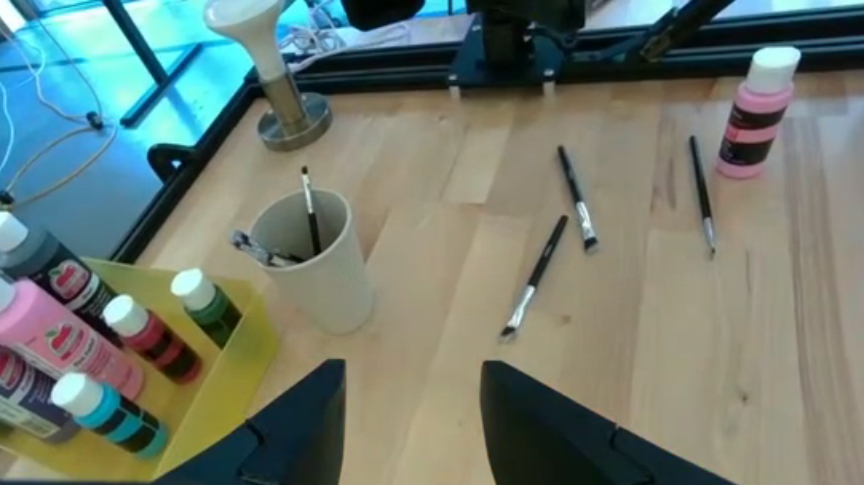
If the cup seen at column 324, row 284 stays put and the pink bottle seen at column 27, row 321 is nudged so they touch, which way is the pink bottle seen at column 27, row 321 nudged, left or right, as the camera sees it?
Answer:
right
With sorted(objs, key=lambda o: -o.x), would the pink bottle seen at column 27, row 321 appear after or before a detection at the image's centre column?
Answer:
after
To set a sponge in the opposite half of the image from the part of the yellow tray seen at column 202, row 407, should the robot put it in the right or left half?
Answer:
right
